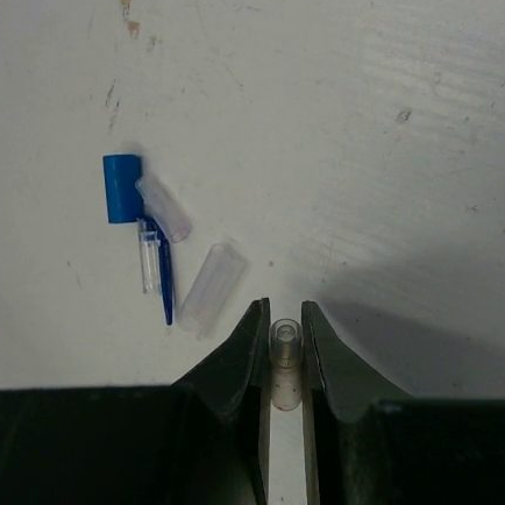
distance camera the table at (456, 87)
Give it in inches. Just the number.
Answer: 5.1
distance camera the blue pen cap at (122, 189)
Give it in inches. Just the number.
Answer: 7.9
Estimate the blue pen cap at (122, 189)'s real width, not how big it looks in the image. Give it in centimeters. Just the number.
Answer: 1.4
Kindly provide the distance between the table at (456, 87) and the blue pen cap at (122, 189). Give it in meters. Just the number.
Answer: 0.143
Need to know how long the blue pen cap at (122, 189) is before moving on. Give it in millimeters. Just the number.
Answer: 30
